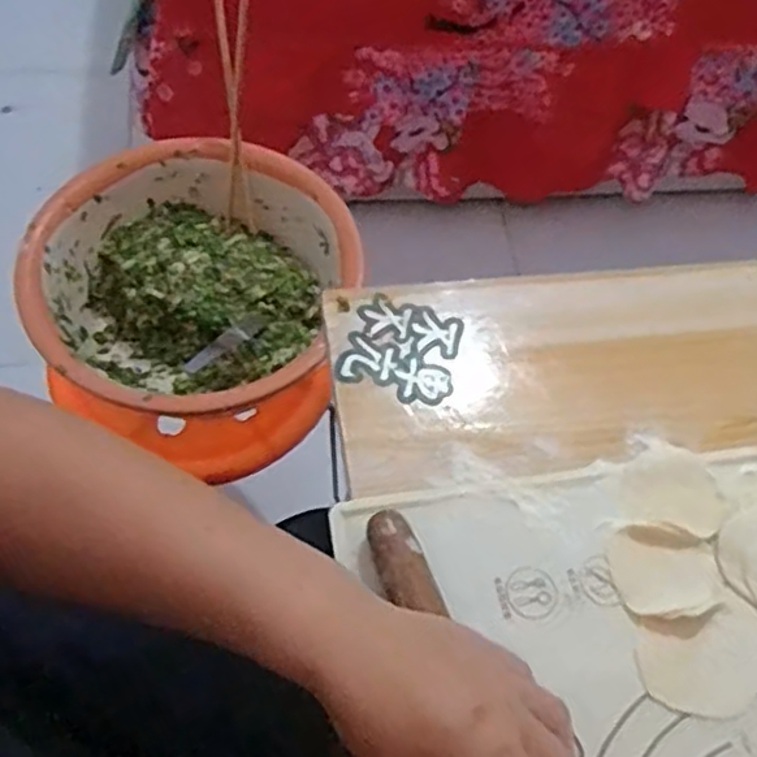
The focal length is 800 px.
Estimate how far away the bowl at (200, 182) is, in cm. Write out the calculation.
Opposite edges: (14, 279), (364, 279)
Physical size ≈ 32.6 cm
Size in pixels = 364 - 14 = 350 px
Distance = focal length * physical size / size in pixels = 800 * 32.6 / 350 = 74.5 cm
